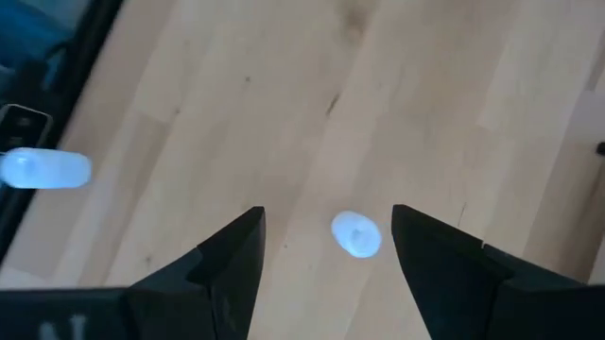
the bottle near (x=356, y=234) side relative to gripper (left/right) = right
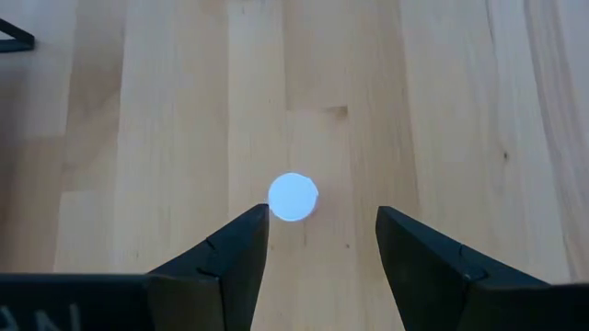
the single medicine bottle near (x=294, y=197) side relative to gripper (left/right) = left
